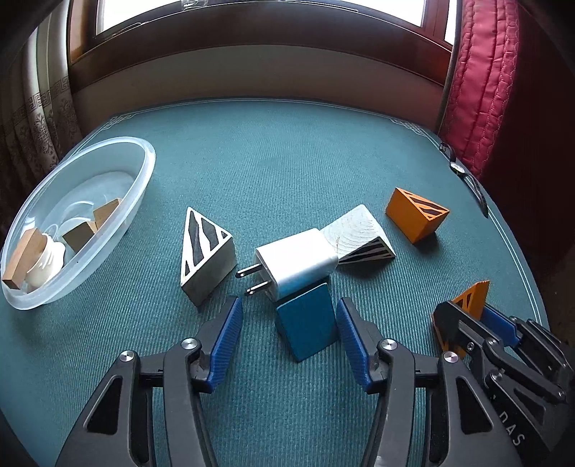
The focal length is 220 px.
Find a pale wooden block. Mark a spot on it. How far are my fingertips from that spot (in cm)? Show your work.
Where the fingertips would meet: pixel (287, 300), depth ≈ 13.1 cm
Pale wooden block: pixel (356, 235), depth ≈ 13.9 cm
Forward = object depth - fingertip depth = 13.9 - 13.1 = 0.8 cm
Right of the fingertips ≈ 4.5 cm
Down from the fingertips ≈ -3.9 cm
Distance = √(forward² + right² + down²) = √(0.8² + 4.5² + (-3.9)²) = 6.0 cm
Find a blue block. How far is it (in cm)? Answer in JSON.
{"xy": [306, 325], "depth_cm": 10.7}
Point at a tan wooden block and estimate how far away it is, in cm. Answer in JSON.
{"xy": [104, 211], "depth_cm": 13.7}
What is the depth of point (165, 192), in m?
0.18
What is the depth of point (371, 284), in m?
0.14
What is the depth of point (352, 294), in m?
0.14
